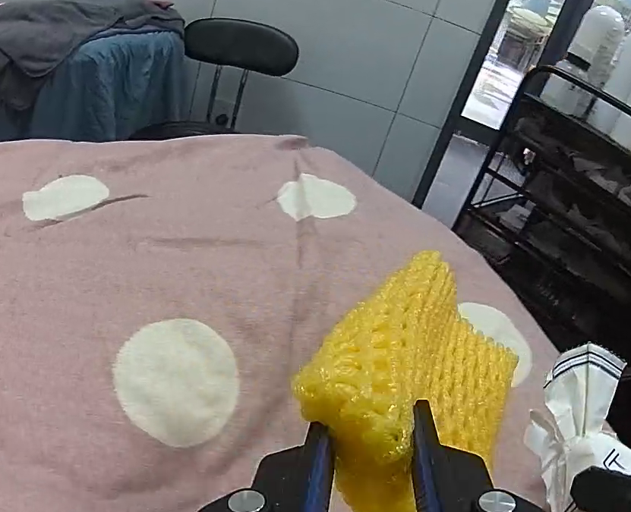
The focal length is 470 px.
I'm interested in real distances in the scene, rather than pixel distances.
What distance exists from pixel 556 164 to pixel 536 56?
371.2 centimetres

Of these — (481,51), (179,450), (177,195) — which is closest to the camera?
(179,450)

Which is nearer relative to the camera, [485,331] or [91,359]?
[91,359]

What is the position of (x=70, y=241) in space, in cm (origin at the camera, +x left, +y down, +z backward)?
(16.2, -1.2, -27.7)

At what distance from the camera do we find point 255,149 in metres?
0.403

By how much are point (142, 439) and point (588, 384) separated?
0.201 meters

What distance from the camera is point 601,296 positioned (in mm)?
667

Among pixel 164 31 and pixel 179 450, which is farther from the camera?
pixel 164 31

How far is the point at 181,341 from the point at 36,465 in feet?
0.345

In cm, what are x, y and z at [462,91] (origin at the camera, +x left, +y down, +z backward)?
(-39.3, -46.3, -118.7)

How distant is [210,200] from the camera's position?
13.29 inches

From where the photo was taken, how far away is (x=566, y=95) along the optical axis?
658 mm

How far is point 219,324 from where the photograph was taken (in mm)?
259

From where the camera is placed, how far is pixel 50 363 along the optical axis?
0.676 feet

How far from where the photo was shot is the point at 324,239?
0.324 m

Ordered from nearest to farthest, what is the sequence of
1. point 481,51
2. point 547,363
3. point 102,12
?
1. point 547,363
2. point 102,12
3. point 481,51

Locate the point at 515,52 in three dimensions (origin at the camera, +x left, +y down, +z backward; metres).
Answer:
(-1.716, -1.868, -3.616)

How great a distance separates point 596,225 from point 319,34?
88.7cm

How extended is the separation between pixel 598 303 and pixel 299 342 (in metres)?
0.628

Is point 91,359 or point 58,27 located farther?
point 58,27

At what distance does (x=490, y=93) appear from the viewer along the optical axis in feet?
11.343

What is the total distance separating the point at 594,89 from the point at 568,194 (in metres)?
0.183

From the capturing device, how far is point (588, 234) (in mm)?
643
